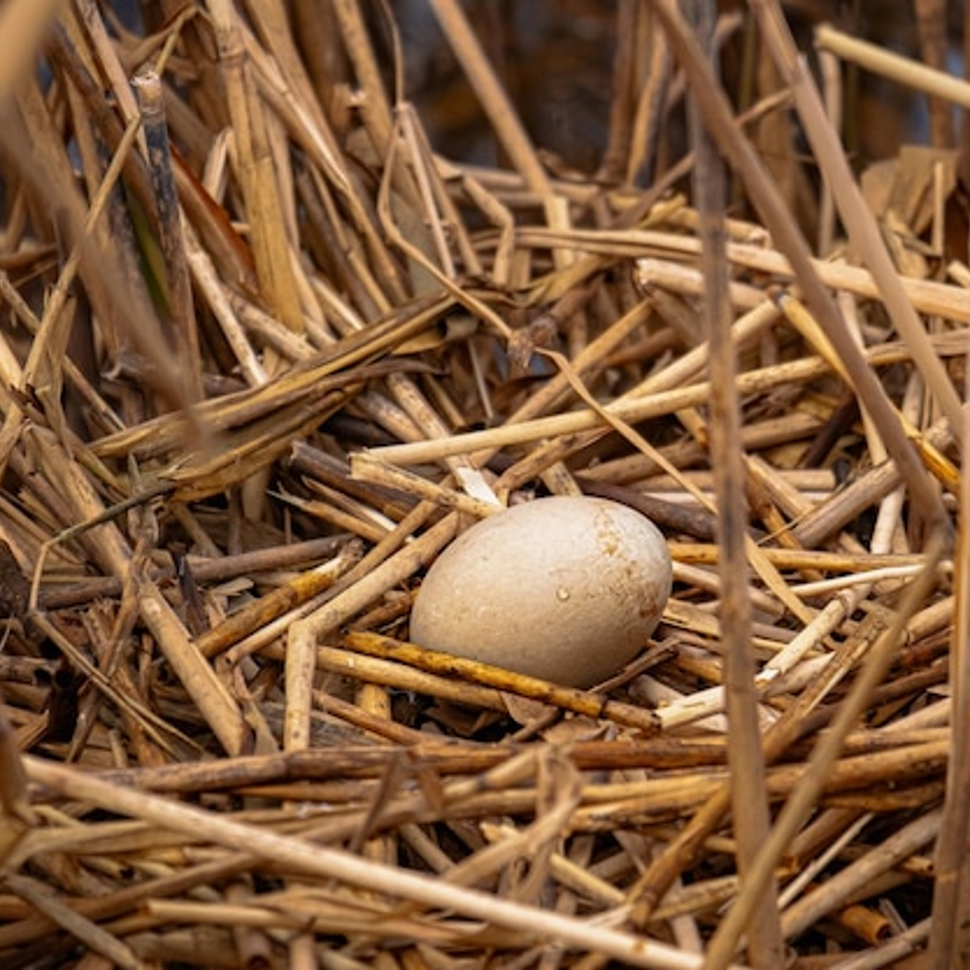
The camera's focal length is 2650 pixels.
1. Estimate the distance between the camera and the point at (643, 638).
~89.4 centimetres
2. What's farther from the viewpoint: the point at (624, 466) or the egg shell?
the point at (624, 466)
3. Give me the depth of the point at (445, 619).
~88.5 centimetres
